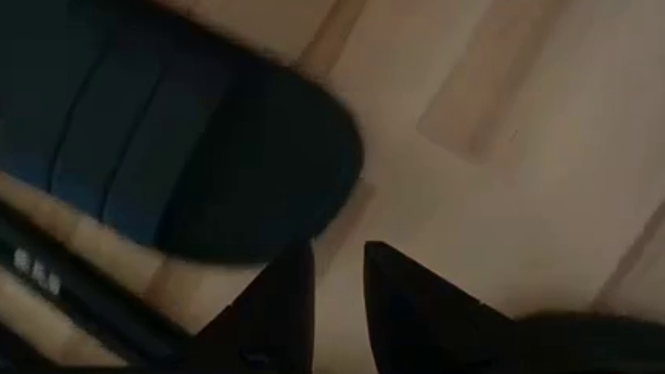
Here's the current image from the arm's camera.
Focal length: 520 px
depth reading for the spot at pixel x=34, y=221 (centimetres) ... 23.9
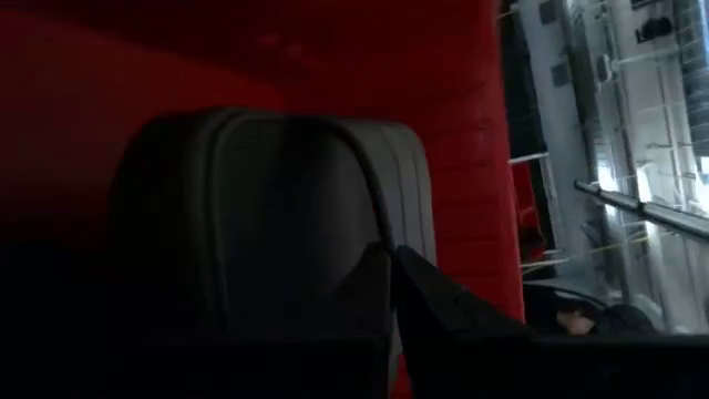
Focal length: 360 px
depth reading for the spot at pixel x=563, y=141 (centimetres) ... 384.6
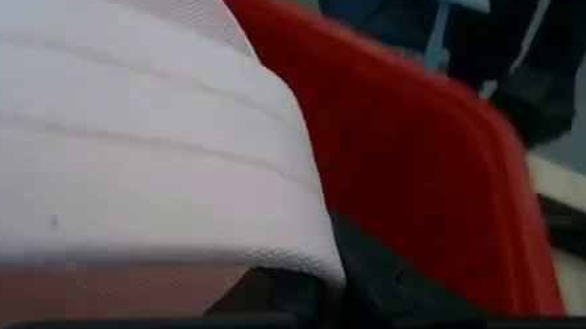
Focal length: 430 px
depth reading for the spot at pixel x=177, y=194 (centimetres) ... 6.8
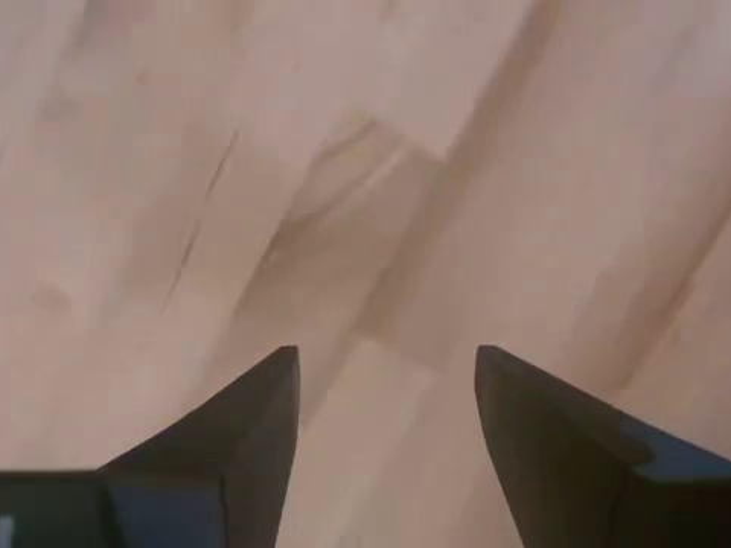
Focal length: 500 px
depth reading for the spot at pixel x=574, y=426 (centimetres) ... 7.0
